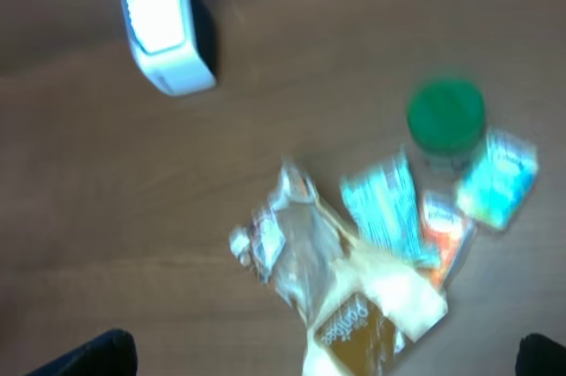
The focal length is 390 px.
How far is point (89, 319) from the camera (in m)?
0.51
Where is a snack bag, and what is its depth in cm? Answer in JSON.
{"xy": [370, 305], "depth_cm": 32.8}
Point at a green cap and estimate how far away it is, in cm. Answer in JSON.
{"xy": [446, 105], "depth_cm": 33.2}
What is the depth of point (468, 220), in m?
0.36
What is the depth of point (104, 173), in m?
0.57
